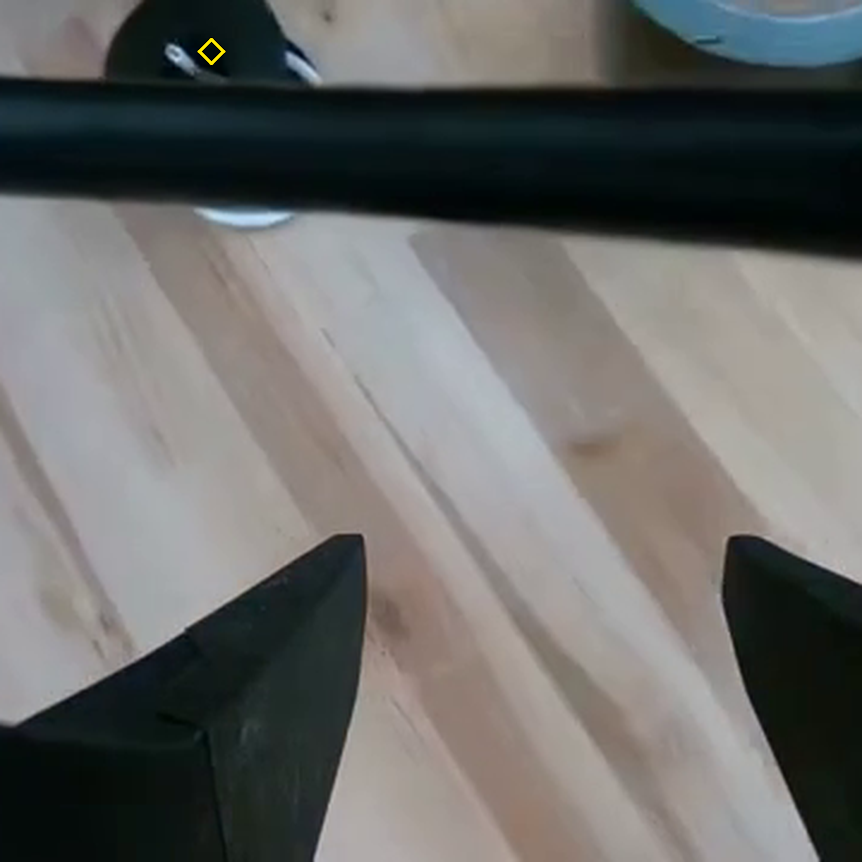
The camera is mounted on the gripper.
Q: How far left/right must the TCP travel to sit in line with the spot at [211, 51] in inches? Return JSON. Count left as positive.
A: {"left_in": 3.9}
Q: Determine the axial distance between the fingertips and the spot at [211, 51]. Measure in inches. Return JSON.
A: {"answer_in": 7.4}
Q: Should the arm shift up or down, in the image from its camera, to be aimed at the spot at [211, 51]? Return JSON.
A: {"answer": "up"}
